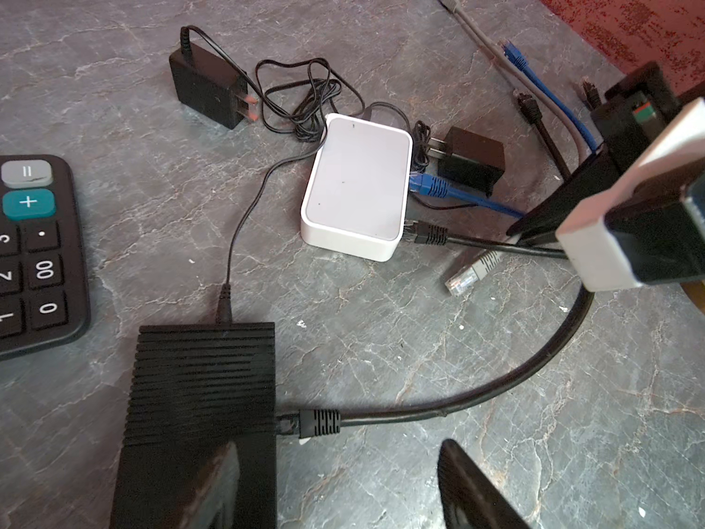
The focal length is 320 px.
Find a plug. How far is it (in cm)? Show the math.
Location: (211, 86)
Edges: (191, 107), (228, 62)
Size in pixels = sqrt((228 - 191)^2 + (107 - 62)^2) = 58 px
Physical size: about 4.5 cm
Depth = focal length * physical size / size in pixels = 320 * 4.5 / 58 = 24.8 cm
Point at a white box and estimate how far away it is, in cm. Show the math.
Location: (355, 200)
Edges: (310, 175), (406, 199)
Size in pixels = sqrt((406 - 310)^2 + (199 - 175)^2) = 99 px
Physical size: about 7.0 cm
Depth = focal length * physical size / size in pixels = 320 * 7.0 / 99 = 22.6 cm
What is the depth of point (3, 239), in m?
0.167
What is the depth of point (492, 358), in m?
0.219
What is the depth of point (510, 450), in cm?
19.6
